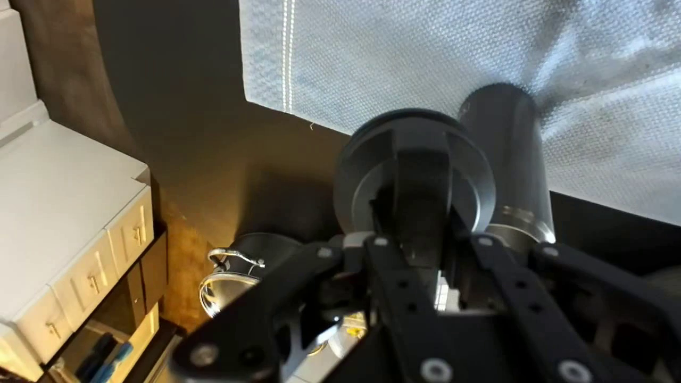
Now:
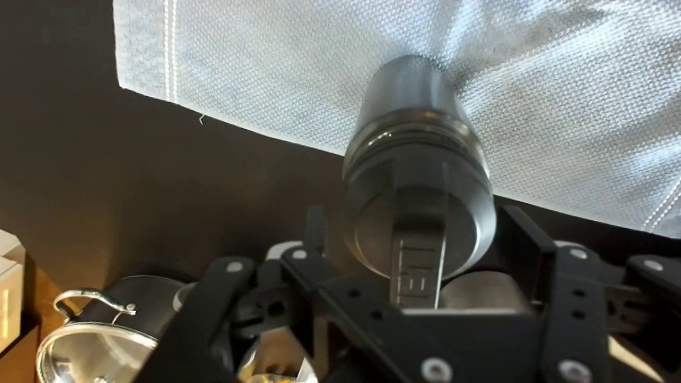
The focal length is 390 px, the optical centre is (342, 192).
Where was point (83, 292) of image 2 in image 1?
[226, 251]
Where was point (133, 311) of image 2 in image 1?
[262, 265]
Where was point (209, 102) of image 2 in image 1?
[319, 114]
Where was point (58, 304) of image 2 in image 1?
[211, 257]
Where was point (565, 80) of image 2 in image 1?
[656, 107]
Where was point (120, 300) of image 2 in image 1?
[253, 256]
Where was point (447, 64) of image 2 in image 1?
[536, 91]
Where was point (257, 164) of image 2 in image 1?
hidden
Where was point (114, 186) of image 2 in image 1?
[242, 170]
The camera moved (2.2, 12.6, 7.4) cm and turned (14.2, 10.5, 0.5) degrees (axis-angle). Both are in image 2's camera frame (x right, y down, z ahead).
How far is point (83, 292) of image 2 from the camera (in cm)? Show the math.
In image 1: (226, 251)
Lens distortion: small
Corrected for the turn = (226, 251) rotated by (-14.2, -10.5, -0.5) degrees = (131, 367)
Shift in y = 367 − 292 = 75 px
Pixels from centre = 367 − 192 = 175 px
Depth = (focal length × move down − pixels from centre × move ahead) ÷ shift = (390 × 12.6 − 175 × 7.4) ÷ 75 = (4914 − 1295) ÷ 75 = 3619 ÷ 75 = 48.3 cm
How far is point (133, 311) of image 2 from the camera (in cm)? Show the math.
In image 1: (262, 265)
Lens distortion: small
Corrected for the turn = (262, 265) rotated by (-14.2, -10.5, -0.5) degrees = (174, 382)
Shift in y = 382 − 311 = 71 px
Pixels from centre = 382 − 192 = 190 px
Depth = (focal length × move down − pixels from centre × move ahead) ÷ shift = (390 × 12.6 − 190 × 7.4) ÷ 71 = (4914 − 1406) ÷ 71 = 3508 ÷ 71 = 49.4 cm
